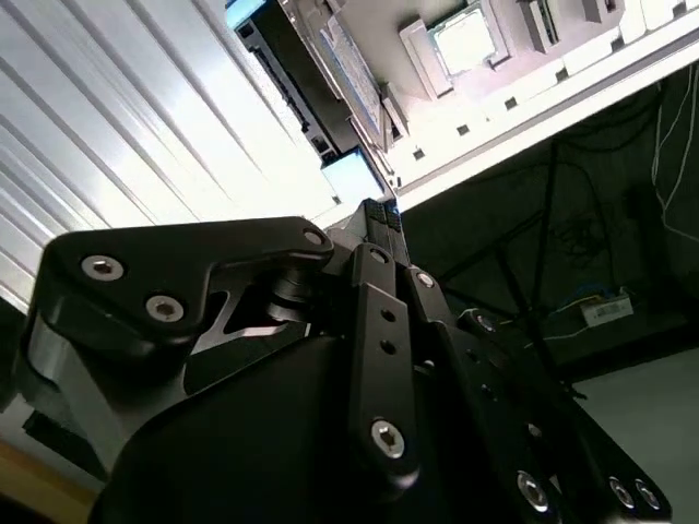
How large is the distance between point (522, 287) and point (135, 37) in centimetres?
136.9

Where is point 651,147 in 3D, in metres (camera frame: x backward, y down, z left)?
(-1.183, -0.310, -0.840)

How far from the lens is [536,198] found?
1.263 m

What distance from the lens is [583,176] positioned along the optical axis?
4.037 ft

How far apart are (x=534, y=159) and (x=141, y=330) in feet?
4.254

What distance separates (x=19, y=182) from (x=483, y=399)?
17.97 inches

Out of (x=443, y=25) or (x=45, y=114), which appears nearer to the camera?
(x=443, y=25)

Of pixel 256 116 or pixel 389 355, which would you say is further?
pixel 256 116

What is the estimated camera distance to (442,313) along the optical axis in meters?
0.117

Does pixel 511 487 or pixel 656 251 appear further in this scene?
pixel 656 251

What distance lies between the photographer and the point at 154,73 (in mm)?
331

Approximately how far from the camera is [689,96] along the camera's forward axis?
1105mm

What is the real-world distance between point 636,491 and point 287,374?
0.233 feet

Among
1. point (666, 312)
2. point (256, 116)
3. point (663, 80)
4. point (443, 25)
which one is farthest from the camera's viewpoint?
point (666, 312)

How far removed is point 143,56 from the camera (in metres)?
0.324

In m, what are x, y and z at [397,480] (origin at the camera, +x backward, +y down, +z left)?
(-0.060, 0.031, -0.007)

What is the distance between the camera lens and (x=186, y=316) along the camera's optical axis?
0.073 meters

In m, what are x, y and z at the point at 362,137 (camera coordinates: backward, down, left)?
(-0.198, -0.056, -0.006)

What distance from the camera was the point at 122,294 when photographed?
7.0 cm

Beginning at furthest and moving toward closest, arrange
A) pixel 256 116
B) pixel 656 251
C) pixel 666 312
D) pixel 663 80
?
pixel 666 312 → pixel 656 251 → pixel 663 80 → pixel 256 116

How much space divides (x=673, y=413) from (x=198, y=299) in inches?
74.07

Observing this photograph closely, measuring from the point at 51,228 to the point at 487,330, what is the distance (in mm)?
443

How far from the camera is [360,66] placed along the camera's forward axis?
284 millimetres
